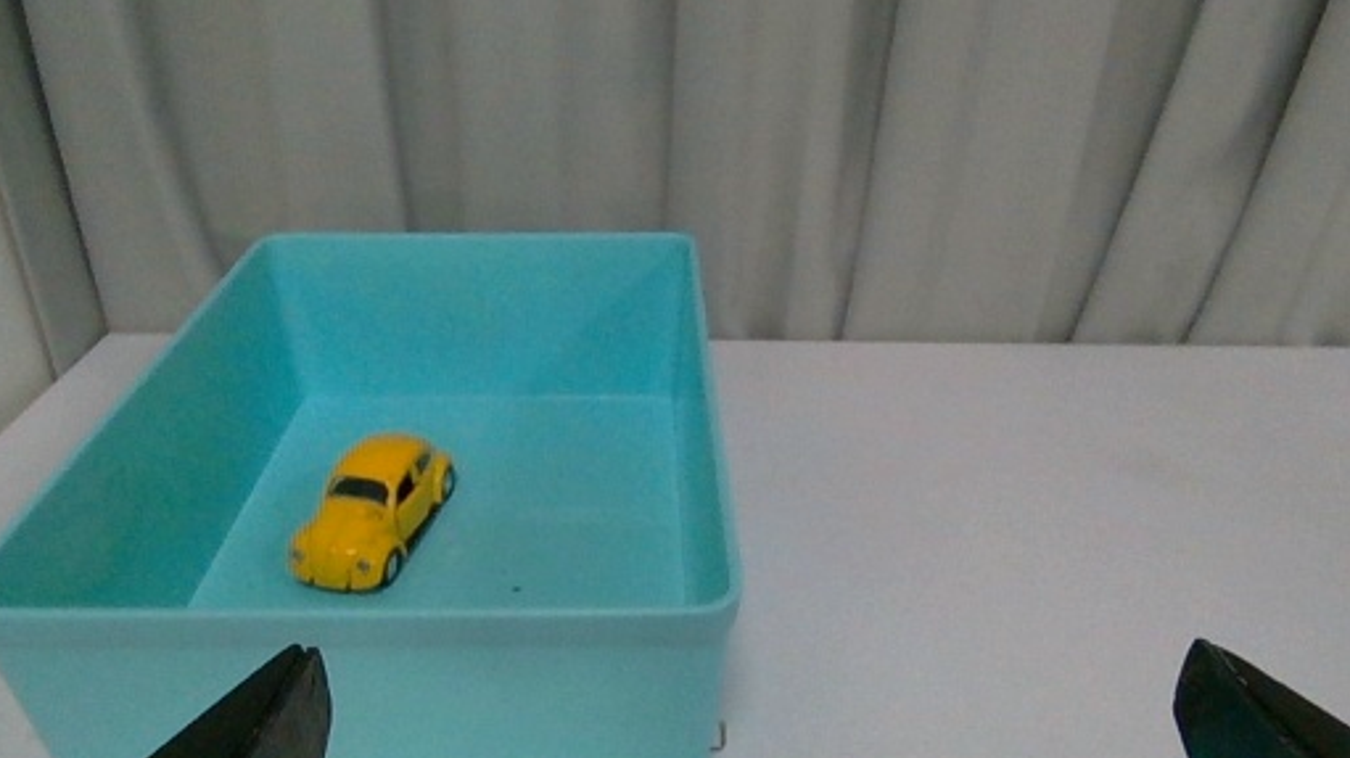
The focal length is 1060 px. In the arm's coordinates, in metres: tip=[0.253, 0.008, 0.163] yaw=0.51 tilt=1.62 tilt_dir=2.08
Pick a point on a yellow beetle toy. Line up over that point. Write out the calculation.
Yellow beetle toy: pixel (373, 511)
Where the gripper would land: below the image
Error right in the image: about -0.121 m
Error up in the image: about 0.314 m
Image right, in the arm's axes = (cos(yaw), sin(yaw)) = (cos(0.51), sin(0.51)) = (0.873, 0.488)
Image up, in the arm's axes = (-sin(yaw), cos(yaw)) = (-0.488, 0.873)
Move = error right * image right + error up * image up = -0.121 * (0.873, 0.488) + 0.314 * (-0.488, 0.873) = (-0.259, 0.215) m
Target = tip + move = (0.253, 0.008) + (-0.259, 0.215) = (-0.006, 0.223) m
Distance to move = sqrt((-0.259)^2 + 0.215^2) = 0.337 m
Lined up already (within 0.02 m)? 0.337 >= 0.02, so no
